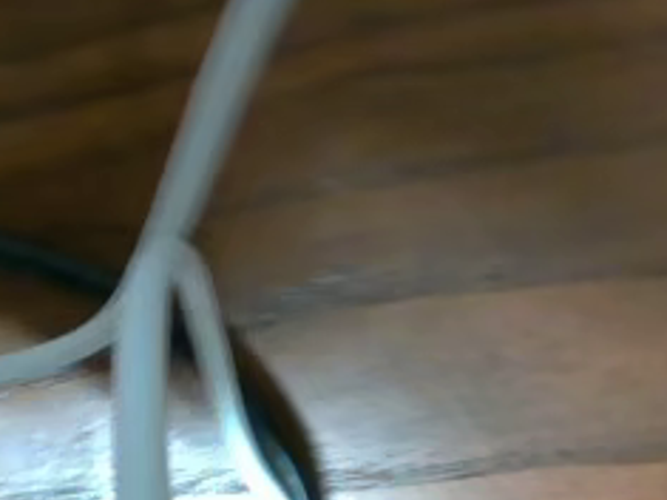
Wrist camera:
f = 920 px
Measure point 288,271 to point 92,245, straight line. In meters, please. They're about 0.024 m apart.
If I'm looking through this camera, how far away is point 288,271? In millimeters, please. Looks like 113 mm.
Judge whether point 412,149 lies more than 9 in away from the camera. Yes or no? No
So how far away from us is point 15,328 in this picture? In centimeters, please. 10.9 cm or so.
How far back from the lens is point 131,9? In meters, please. Estimated at 0.104 m.
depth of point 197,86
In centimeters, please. Approximately 10.7 cm.
